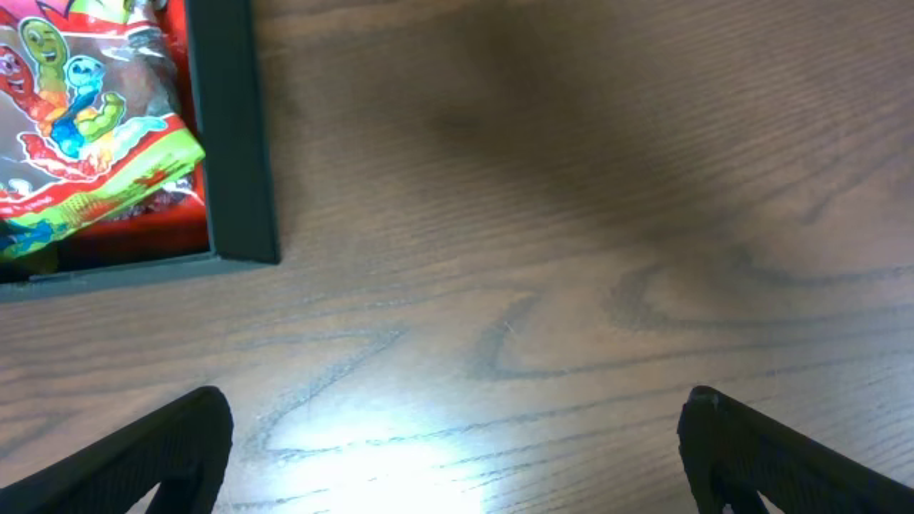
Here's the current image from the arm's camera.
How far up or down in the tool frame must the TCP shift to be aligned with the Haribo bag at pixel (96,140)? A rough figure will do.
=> 4 cm up.
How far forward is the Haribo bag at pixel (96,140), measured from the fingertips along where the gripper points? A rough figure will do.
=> 11 cm.
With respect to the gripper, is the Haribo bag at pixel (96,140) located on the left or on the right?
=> Left.
